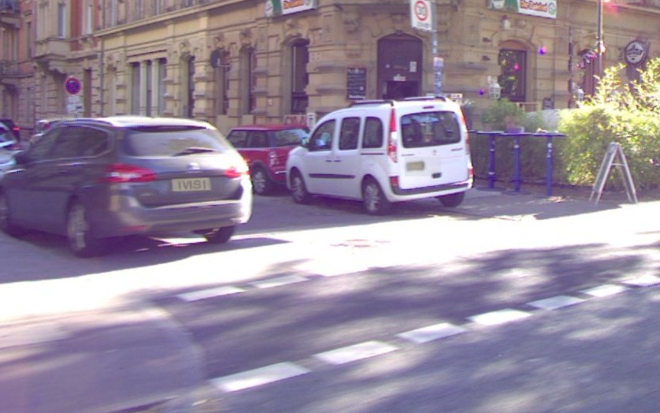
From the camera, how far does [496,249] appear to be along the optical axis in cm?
842

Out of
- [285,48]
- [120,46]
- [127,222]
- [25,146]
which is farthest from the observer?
[120,46]

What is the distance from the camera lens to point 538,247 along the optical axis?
8562 millimetres

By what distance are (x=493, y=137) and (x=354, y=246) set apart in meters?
8.24

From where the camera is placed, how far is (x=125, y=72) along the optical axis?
33.6 m

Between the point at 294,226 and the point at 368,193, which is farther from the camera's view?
the point at 368,193

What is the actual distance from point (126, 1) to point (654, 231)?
27.9 m

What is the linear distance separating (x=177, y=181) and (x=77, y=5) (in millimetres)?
33470

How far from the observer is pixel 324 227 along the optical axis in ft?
33.6

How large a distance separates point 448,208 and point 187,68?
18.3 m

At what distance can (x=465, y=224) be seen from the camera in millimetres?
10553

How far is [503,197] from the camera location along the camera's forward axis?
14029 millimetres

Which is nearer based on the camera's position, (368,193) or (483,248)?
(483,248)

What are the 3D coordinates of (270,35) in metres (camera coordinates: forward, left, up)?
(23.11, 1.76, 4.87)

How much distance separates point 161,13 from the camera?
29274mm

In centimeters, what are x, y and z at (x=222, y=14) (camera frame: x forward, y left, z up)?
(2595, 356, 611)

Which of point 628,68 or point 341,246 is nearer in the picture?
point 341,246

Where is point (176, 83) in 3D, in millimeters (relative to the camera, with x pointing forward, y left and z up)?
(29036, 5562, 4373)

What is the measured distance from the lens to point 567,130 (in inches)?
567

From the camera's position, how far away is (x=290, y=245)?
28.1 ft

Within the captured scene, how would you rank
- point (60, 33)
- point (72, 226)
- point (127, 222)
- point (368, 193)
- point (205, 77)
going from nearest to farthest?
point (127, 222), point (72, 226), point (368, 193), point (205, 77), point (60, 33)

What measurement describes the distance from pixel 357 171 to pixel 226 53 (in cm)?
1465

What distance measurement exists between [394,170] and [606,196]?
440 centimetres
